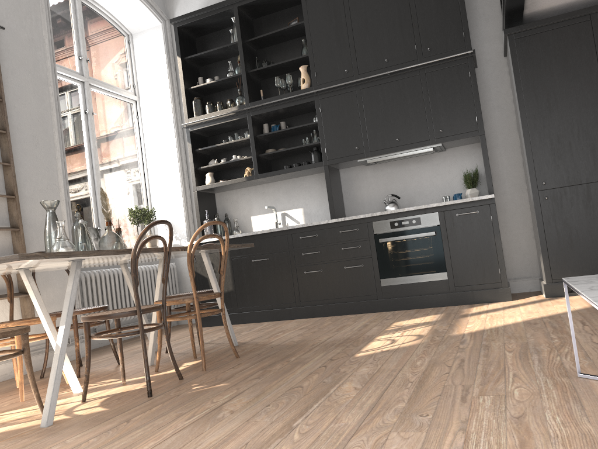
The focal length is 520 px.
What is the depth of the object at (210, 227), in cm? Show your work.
Edge pixels: (206, 209), (207, 235)
Physical size: about 29.4 cm
Size in the image = sqrt((207 - 206)^2 + (235 - 209)^2) = 26 px
Depth = focal length * physical size / size in the image = 520 * 29.4 / 26 = 588.0 cm
